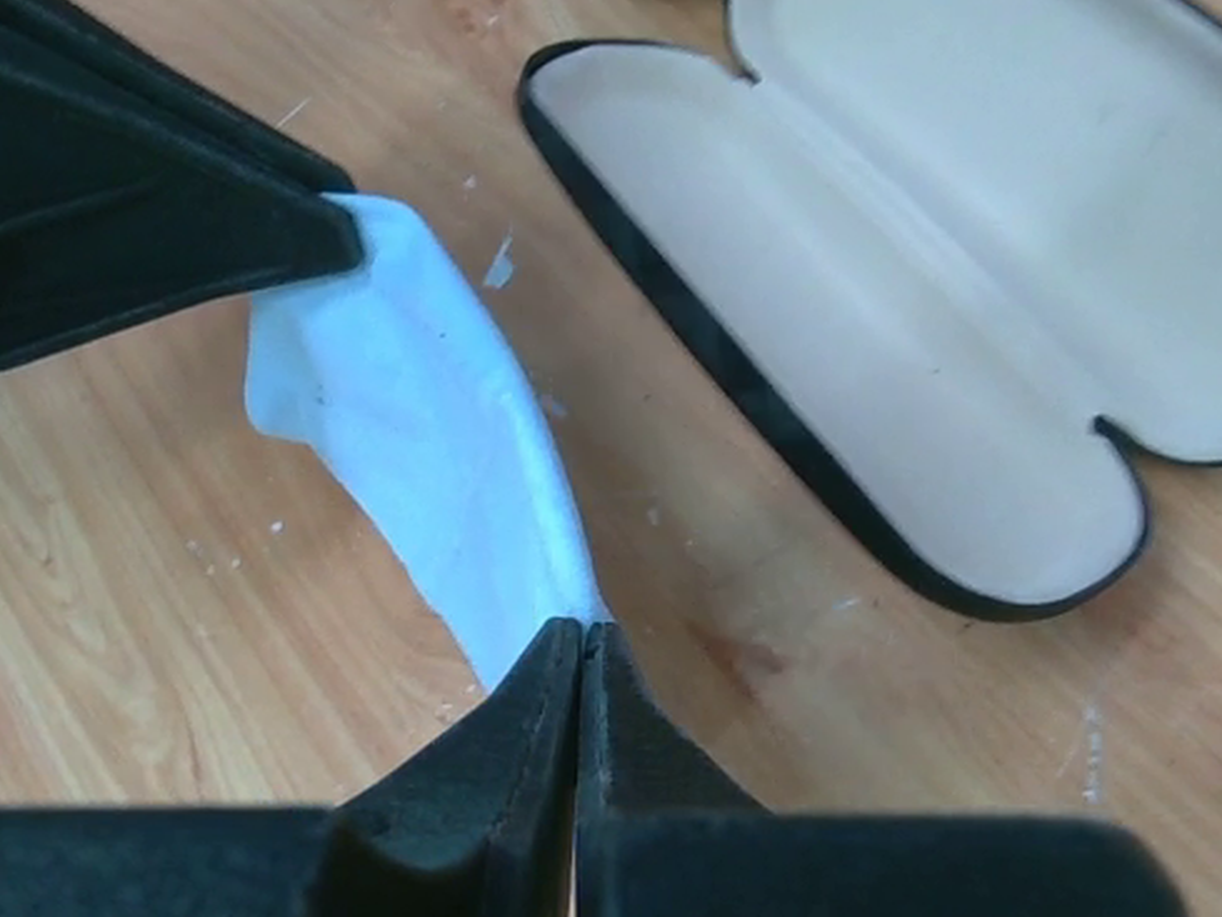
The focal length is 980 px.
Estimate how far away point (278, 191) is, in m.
0.175
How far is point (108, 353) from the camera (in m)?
0.281
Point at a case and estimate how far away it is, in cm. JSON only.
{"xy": [1008, 231], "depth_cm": 20.1}
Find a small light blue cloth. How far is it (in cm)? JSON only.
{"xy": [386, 368], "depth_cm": 19.1}
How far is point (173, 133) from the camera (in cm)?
16.4
